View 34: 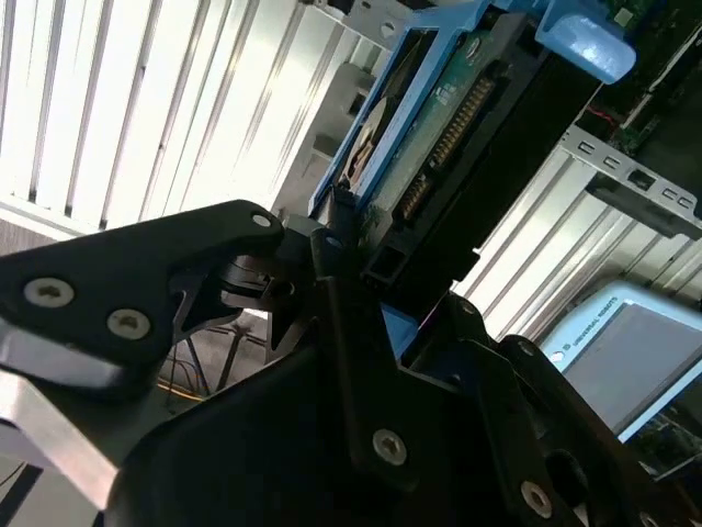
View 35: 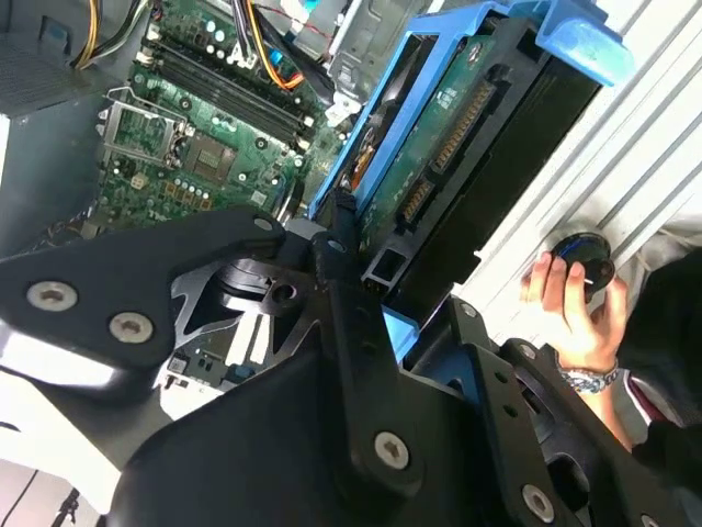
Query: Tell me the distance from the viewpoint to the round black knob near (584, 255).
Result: 17.0in
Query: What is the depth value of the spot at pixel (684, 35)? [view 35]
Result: 14.7in
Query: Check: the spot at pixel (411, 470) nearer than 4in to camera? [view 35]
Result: Yes
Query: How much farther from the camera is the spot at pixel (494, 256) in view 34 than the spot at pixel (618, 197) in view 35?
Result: 3.2in
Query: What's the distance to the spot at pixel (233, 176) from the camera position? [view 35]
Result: 16.7in
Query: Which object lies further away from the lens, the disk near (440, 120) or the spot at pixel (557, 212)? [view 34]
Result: The spot at pixel (557, 212)
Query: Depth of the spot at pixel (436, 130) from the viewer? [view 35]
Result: 4.5in
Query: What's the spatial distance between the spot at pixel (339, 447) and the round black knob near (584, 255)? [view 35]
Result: 17.3in
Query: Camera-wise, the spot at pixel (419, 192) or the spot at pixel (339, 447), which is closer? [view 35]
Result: The spot at pixel (339, 447)
